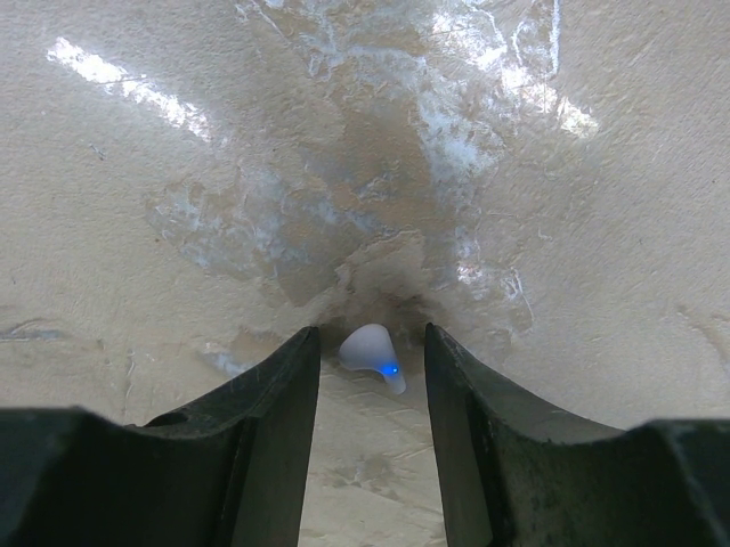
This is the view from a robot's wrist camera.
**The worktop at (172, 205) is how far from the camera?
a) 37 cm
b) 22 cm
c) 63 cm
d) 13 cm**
d)

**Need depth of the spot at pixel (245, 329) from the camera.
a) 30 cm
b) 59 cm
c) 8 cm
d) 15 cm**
d)

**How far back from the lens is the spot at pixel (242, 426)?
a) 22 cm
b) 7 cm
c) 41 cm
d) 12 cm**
b)

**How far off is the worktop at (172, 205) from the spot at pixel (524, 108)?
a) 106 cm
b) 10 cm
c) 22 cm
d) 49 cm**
b)

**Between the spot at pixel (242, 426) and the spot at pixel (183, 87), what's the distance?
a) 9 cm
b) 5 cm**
a)

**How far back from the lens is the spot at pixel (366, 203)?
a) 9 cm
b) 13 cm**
b)

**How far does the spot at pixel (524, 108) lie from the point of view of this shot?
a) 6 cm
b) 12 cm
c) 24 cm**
b)

